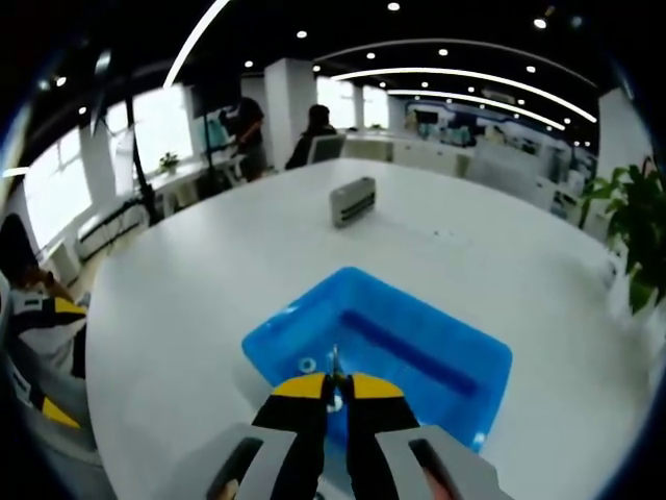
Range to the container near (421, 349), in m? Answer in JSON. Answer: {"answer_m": 0.176}
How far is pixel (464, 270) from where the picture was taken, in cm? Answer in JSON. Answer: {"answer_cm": 28.0}
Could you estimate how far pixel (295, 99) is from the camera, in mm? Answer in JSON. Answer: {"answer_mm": 2991}
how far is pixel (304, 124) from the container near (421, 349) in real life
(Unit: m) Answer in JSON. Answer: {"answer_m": 4.241}
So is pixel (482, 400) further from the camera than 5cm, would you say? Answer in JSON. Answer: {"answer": true}
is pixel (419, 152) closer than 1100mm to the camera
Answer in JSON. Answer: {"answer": false}
